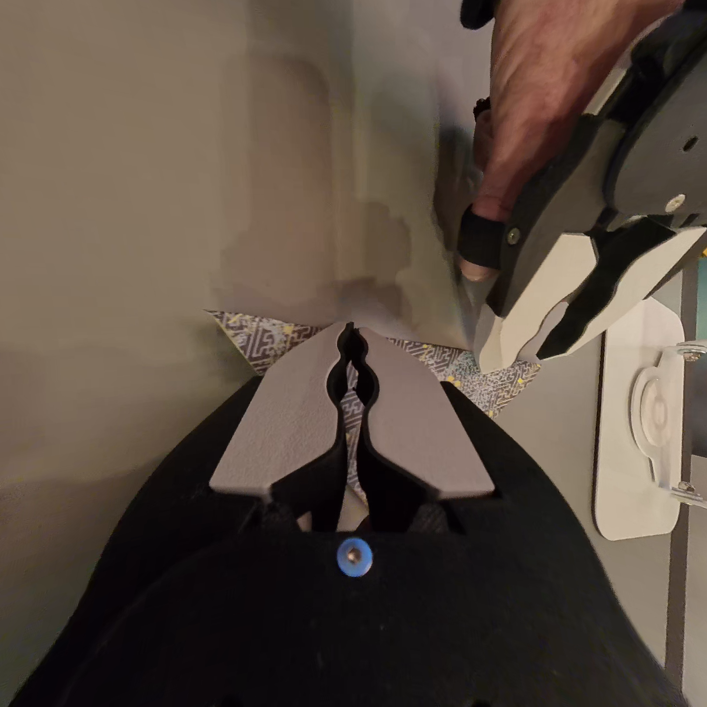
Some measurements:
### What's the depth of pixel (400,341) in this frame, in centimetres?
15.9

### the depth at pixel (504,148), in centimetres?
11.8

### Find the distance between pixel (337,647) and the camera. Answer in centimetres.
4.0

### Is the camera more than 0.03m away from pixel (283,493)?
yep

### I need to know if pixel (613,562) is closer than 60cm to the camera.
yep

